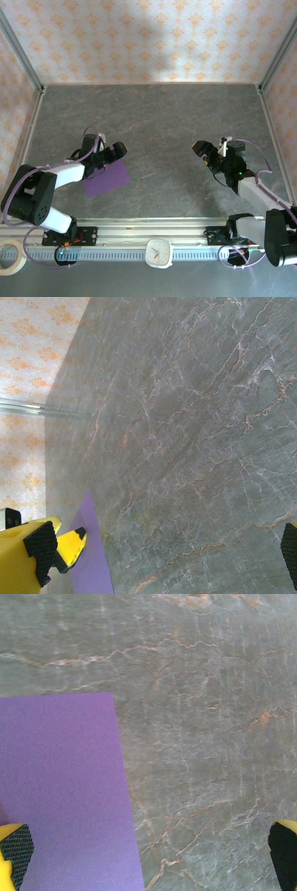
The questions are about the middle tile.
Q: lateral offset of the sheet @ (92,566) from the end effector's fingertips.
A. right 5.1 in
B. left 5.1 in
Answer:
B.
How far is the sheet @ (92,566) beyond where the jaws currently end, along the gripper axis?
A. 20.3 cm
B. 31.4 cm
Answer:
A.
